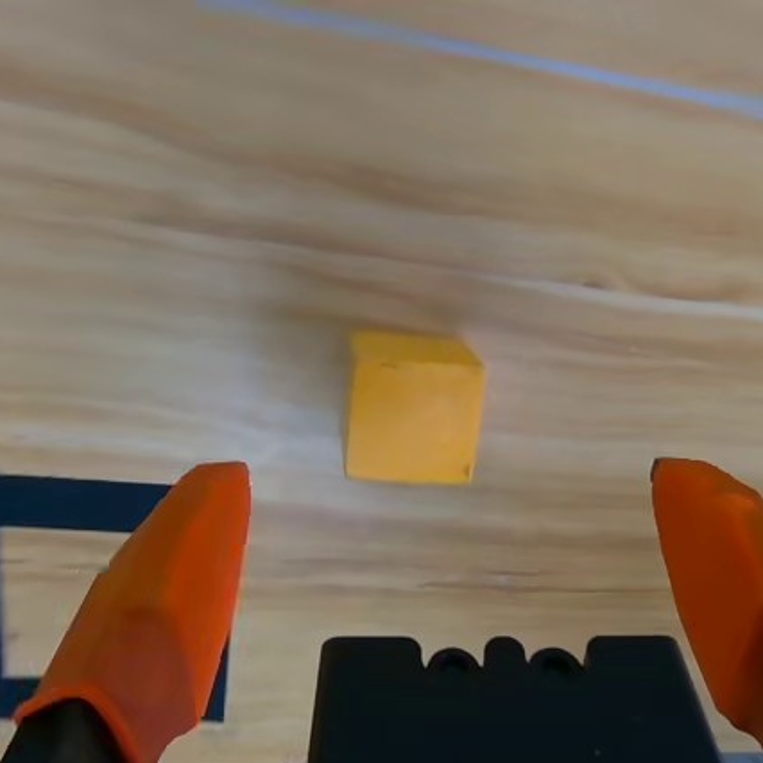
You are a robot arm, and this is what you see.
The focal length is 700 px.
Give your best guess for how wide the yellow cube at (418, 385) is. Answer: 4.0 cm
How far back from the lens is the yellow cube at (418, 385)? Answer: 20.8 cm
